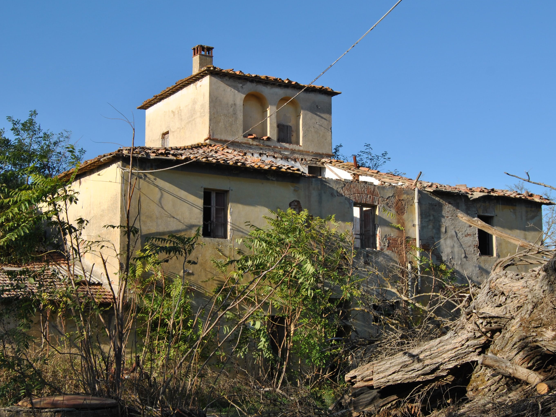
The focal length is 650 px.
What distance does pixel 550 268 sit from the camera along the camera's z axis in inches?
309

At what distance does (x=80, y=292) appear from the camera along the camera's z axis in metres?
9.22

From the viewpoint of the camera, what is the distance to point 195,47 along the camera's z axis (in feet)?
73.9

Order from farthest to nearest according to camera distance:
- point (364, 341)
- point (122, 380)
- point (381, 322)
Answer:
point (381, 322)
point (364, 341)
point (122, 380)

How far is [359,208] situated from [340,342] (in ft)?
16.8

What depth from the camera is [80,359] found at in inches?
310

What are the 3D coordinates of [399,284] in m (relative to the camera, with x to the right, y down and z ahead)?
(2.81, 1.75, 15.00)

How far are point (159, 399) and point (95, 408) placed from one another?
682 mm

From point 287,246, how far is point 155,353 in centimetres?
241

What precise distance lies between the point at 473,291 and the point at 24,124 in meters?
22.8

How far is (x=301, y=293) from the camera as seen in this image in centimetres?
1278

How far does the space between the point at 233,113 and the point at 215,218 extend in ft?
22.8

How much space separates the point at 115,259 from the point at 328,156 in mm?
10982

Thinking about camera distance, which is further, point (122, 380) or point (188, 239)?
point (188, 239)

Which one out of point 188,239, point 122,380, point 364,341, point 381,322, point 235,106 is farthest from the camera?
point 235,106

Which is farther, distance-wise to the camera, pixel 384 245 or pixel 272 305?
pixel 384 245

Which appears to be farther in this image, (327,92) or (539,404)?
(327,92)

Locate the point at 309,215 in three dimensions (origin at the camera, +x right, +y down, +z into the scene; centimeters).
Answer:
(77, 18, 1609)

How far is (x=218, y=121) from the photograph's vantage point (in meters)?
21.1

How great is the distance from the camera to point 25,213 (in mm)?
8814

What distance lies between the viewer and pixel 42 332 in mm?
8364

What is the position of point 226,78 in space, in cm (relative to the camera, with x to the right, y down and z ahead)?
(-172, -433, 2151)

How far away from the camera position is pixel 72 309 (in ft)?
26.9
